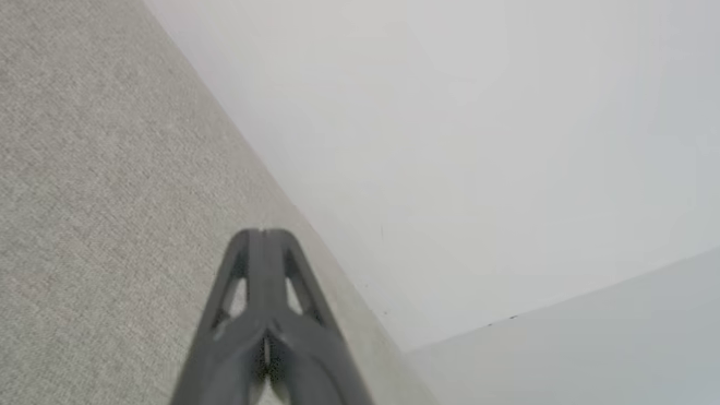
Q1. From the camera's viewpoint, is point [622, 86] closer in than point [271, 292]? (Y/N)
A1. N

Q2. Is it point [172, 332] or point [347, 253] that's closer to the camera?
A2. From the camera's viewpoint, the closer of point [172, 332] and point [347, 253] is point [172, 332].

Q3. the depth at point [287, 9]?
A3. Looking through the camera, point [287, 9] is about 541 millimeters away.

Q4. What's the camera depth reading for point [177, 181]?
A4. The photo places point [177, 181] at a depth of 294 millimeters.

Q5. how far between point [177, 181] and point [622, 86]
A5. The vector from point [177, 181] to point [622, 86] has a length of 513 millimeters.

